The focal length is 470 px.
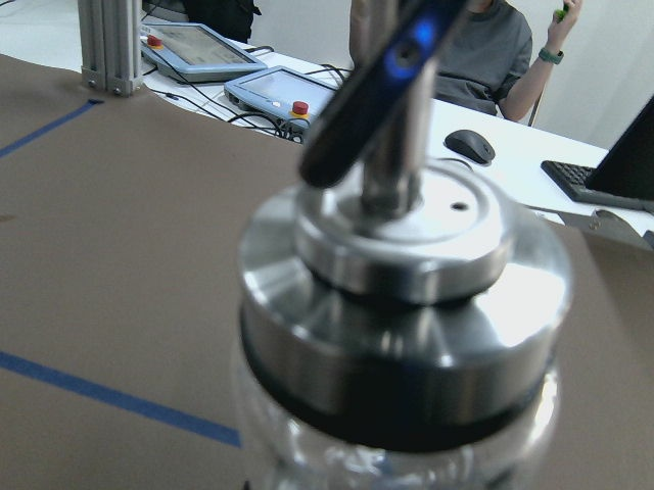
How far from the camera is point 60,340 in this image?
30.7cm

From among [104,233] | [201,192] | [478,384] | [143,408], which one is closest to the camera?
[478,384]

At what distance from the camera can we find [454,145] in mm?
973

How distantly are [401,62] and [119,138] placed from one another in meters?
0.486

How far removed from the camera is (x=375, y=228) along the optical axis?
134mm

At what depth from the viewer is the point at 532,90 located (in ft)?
5.030

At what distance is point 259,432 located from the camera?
171 millimetres

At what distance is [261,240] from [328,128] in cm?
5.4

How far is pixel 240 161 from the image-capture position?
0.540m

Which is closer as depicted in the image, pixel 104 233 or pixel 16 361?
pixel 16 361

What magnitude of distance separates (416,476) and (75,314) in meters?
0.266

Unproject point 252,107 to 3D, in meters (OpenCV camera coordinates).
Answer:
(-0.141, -0.254, 0.884)

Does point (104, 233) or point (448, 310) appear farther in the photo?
point (104, 233)

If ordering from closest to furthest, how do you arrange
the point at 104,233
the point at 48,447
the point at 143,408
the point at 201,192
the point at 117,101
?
the point at 48,447
the point at 143,408
the point at 104,233
the point at 201,192
the point at 117,101

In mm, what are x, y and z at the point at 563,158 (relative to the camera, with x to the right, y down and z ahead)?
(541, -195, 1086)

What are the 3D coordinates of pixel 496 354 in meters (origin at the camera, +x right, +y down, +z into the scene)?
(0.045, 0.030, 0.128)

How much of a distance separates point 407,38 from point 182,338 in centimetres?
27.8

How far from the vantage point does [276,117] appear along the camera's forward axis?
2.781 ft

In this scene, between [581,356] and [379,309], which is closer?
[379,309]

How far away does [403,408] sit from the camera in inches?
5.11

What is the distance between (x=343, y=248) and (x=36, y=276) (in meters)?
0.307

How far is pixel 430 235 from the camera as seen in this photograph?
5.22 inches

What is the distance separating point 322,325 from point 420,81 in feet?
0.226
